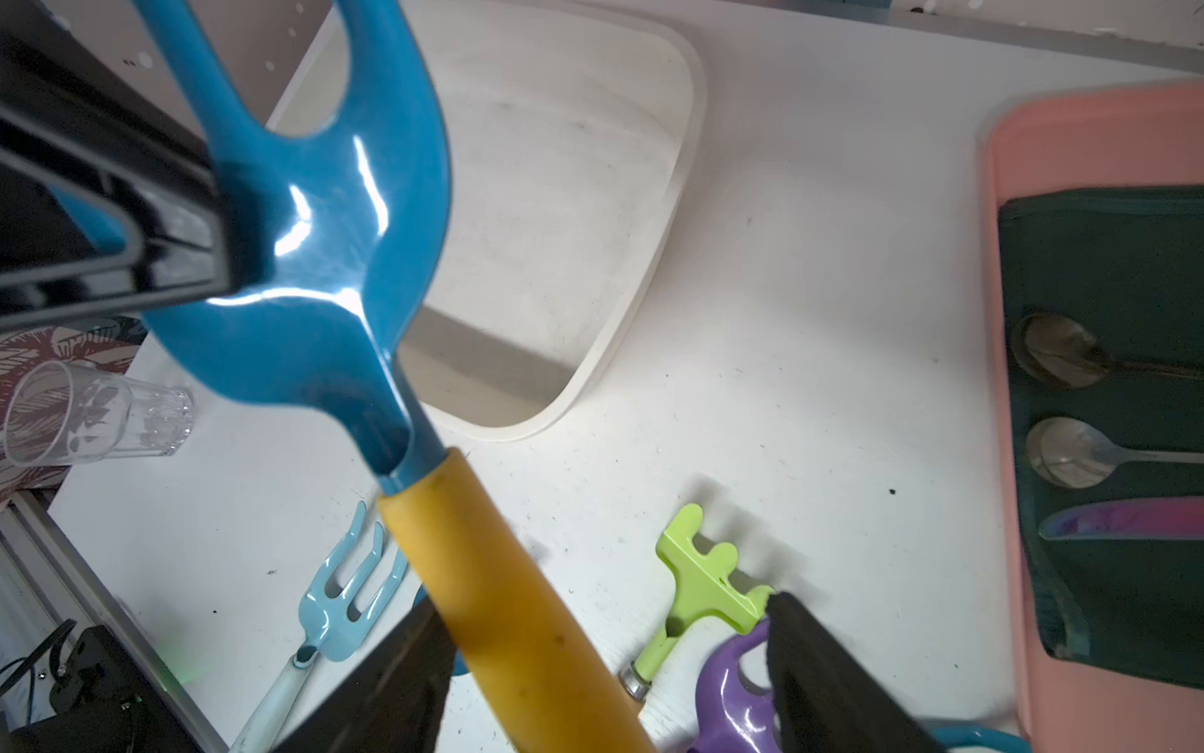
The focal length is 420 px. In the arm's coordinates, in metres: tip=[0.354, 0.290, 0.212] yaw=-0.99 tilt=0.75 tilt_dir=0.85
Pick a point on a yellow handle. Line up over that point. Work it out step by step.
Yellow handle: at (554, 694)
Where the gripper would land: (606, 612)
Gap right in the image ≈ -0.005 m
Gap up in the image ≈ -0.008 m
Image right, in the arm's axes = (cos(yaw), sin(yaw)) = (cos(-0.99), sin(-0.99)) = (0.549, -0.836)
Image up, in the arm's axes = (-sin(yaw), cos(yaw)) = (0.836, 0.549)
Move = gap right × image right + gap up × image up = -0.005 × (0.549, -0.836) + (-0.008) × (0.836, 0.549) = (-0.009, 0.000) m
Goal = tip + move = (0.354, 0.290) + (-0.009, 0.000) = (0.345, 0.290) m
Length of the move = √((-0.009)² + 0.000²) = 0.009 m
Lined up already (within 0.02 m)? 0.009 < 0.02, so yes
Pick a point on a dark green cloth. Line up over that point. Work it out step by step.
Dark green cloth: at (1101, 255)
Where the gripper would land: (606, 612)
Gap right in the image ≈ 0.249 m
Gap up in the image ≈ 0.149 m
Image right, in the arm's axes = (cos(yaw), sin(yaw)) = (cos(-0.99), sin(-0.99)) = (0.549, -0.836)
Image up, in the arm's axes = (-sin(yaw), cos(yaw)) = (0.836, 0.549)
Move = gap right × image right + gap up × image up = 0.249 × (0.549, -0.836) + 0.149 × (0.836, 0.549) = (0.261, -0.126) m
Goal = tip + move = (0.354, 0.290) + (0.261, -0.126) = (0.615, 0.164) m
Length of the move = √(0.261² + (-0.126)²) = 0.290 m
Lined up already (within 0.02 m)? 0.290 ≥ 0.02, so no
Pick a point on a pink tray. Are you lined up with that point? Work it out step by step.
Pink tray: at (1035, 145)
Where the gripper would land: (606, 612)
Gap right in the image ≈ 0.234 m
Gap up in the image ≈ 0.224 m
Image right, in the arm's axes = (cos(yaw), sin(yaw)) = (cos(-0.99), sin(-0.99)) = (0.549, -0.836)
Image up, in the arm's axes = (-sin(yaw), cos(yaw)) = (0.836, 0.549)
Move = gap right × image right + gap up × image up = 0.234 × (0.549, -0.836) + 0.224 × (0.836, 0.549) = (0.316, -0.073) m
Goal = tip + move = (0.354, 0.290) + (0.316, -0.073) = (0.670, 0.217) m
Length of the move = √(0.316² + (-0.073)²) = 0.324 m
Lined up (within 0.02 m)? 0.324 ≥ 0.02, so no
